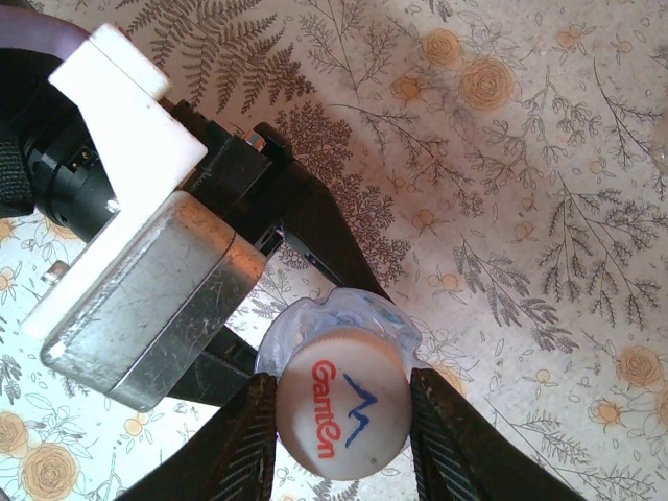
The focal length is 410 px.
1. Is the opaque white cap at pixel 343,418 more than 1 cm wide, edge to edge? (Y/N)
Y
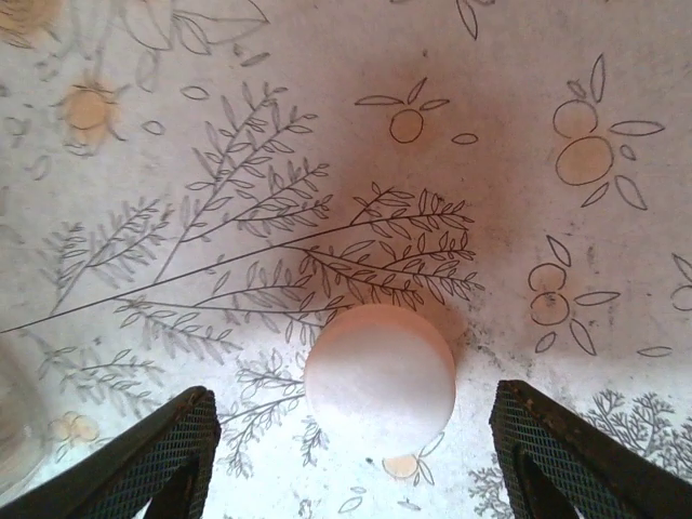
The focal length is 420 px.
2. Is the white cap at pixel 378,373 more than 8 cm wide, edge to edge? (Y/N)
N
